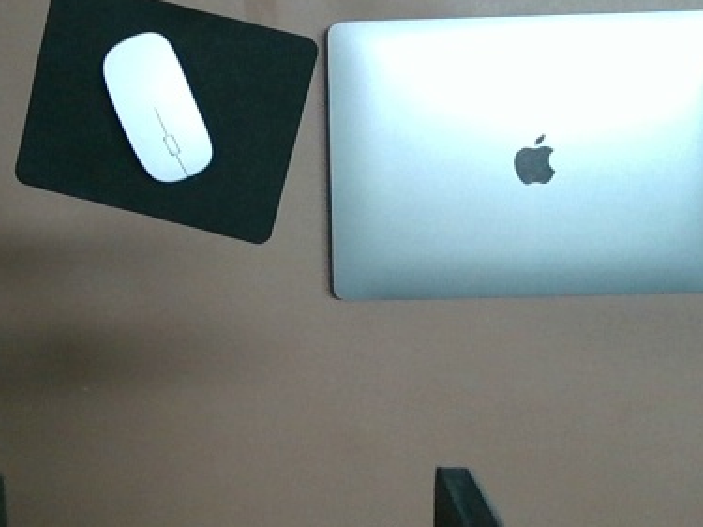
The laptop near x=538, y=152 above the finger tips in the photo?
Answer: Yes
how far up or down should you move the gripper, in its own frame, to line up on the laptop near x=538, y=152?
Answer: Up: 7.3 centimetres
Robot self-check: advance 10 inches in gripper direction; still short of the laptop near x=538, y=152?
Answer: Yes
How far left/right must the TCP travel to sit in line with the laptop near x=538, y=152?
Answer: Right: 21.1 centimetres
